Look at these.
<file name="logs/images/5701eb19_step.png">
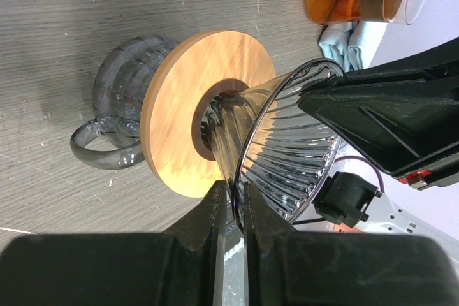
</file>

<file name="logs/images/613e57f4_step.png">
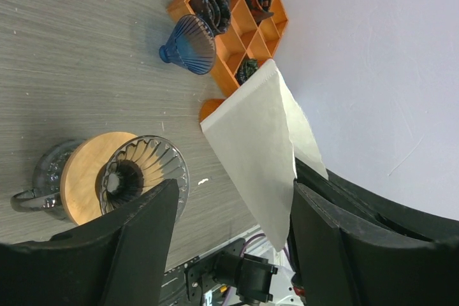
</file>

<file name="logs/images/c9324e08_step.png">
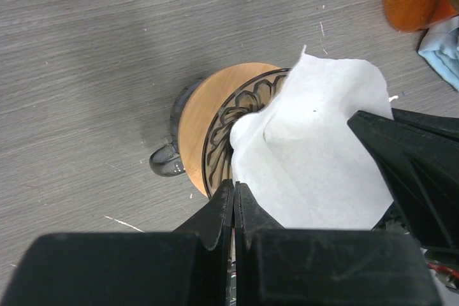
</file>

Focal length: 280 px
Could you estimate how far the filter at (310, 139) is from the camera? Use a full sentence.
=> The distance between the lens and the filter at (310, 139) is 6.8 inches.
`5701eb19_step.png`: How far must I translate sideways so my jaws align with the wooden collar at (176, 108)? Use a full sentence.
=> Taken left-right from the claw, the wooden collar at (176, 108) is located 1.3 inches left.
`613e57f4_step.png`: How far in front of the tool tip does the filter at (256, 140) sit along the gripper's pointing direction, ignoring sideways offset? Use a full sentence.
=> Depth-wise, along the approach, the filter at (256, 140) lies in front of the fingers by 1.0 inches.
